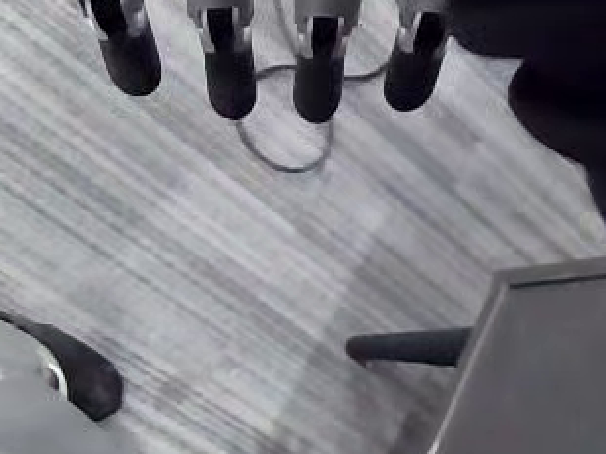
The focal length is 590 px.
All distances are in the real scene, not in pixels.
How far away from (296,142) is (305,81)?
0.57 m

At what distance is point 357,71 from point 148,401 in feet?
1.52

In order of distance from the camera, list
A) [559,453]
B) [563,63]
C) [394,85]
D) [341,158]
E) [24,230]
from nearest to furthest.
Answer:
[563,63], [394,85], [559,453], [24,230], [341,158]

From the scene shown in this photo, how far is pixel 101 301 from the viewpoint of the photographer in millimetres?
620

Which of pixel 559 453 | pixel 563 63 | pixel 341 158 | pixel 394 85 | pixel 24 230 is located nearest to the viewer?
pixel 563 63

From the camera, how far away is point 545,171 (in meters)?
0.89

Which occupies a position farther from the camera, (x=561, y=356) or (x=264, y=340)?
(x=264, y=340)

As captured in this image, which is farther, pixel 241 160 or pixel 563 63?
pixel 241 160

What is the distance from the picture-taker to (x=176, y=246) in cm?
65.5

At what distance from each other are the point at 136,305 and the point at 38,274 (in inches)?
3.83

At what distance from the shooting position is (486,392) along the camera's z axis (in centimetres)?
41.6

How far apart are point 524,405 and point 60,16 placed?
568 mm

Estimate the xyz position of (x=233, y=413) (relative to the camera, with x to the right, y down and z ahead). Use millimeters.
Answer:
(-74, 202, 667)

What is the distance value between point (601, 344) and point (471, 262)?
18.28 inches

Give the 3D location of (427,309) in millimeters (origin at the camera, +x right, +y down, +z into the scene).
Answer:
(167, 108, 782)

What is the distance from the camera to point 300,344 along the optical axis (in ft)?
2.31

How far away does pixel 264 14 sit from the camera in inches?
28.42

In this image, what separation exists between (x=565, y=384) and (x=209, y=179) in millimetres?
439

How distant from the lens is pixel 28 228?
59.8cm

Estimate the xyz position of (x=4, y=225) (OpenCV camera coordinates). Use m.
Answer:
(-0.281, -0.003, 0.590)

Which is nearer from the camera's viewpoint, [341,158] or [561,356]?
[561,356]

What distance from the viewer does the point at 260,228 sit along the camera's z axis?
69.7 cm

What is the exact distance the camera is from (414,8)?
0.11m
